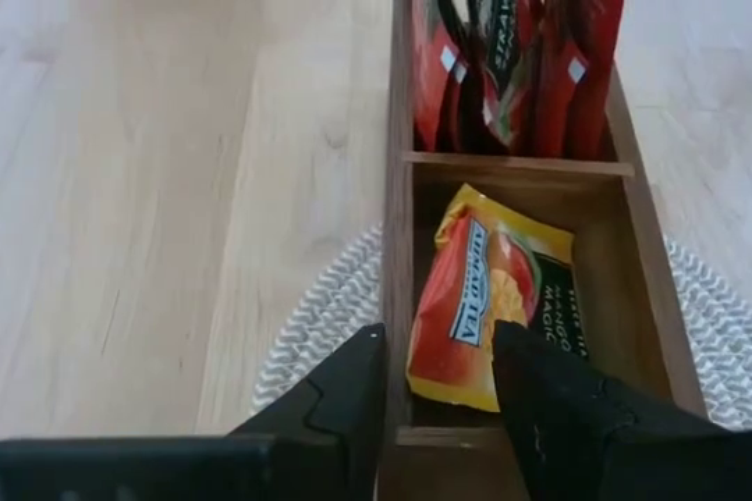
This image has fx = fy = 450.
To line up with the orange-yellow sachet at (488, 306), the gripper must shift right.
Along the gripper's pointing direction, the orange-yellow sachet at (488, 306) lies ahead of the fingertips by 6mm.
